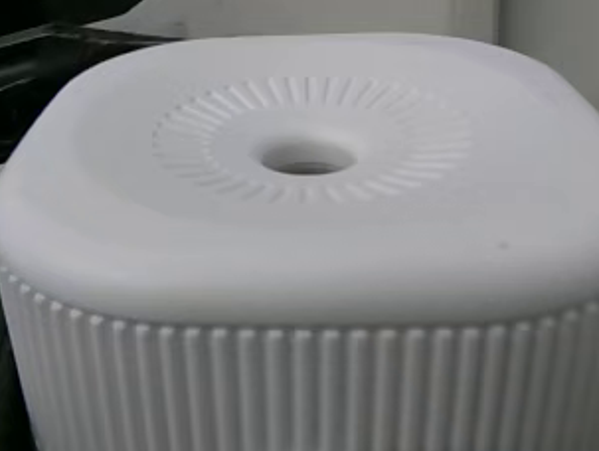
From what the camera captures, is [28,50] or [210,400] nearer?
[210,400]

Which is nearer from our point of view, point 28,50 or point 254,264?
point 254,264

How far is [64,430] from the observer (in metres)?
0.063

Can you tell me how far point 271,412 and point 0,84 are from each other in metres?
0.128

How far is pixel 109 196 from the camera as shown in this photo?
0.205 feet

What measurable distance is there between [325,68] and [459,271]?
0.132 feet

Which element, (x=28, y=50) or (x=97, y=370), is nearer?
(x=97, y=370)

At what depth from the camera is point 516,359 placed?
0.193 feet

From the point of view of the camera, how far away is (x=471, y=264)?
0.185 ft

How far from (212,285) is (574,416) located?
1.22 inches

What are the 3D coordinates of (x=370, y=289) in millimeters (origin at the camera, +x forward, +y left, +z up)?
(55, -5, -4)

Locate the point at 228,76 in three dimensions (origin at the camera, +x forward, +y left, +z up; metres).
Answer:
(0.088, 0.008, 0.017)

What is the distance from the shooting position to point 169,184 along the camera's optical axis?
0.213 ft

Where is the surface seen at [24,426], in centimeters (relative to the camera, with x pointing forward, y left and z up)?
(6.9, 2.5, -1.8)

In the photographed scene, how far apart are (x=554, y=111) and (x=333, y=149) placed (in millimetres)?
22

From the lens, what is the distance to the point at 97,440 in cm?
6.1

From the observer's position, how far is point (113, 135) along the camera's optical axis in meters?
0.073

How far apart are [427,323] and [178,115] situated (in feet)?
0.118

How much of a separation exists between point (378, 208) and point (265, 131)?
20mm

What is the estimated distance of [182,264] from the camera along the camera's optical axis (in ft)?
0.182

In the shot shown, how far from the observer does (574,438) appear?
0.213ft
